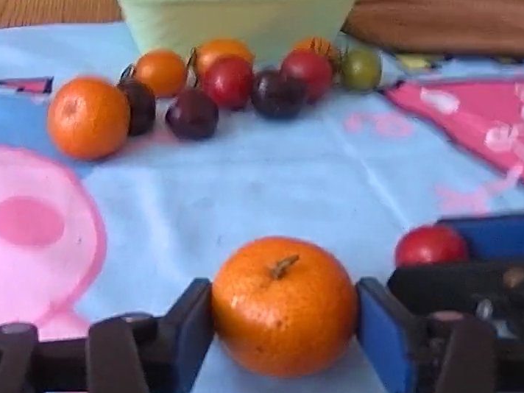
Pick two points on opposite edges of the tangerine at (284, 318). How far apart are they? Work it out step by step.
Actual size ≈ 3.8 cm
Edges: (284, 237), (284, 377)
Size in pixels = 377 - 237 = 140 px
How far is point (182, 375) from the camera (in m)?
0.10
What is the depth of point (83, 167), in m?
0.23
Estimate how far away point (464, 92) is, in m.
0.35
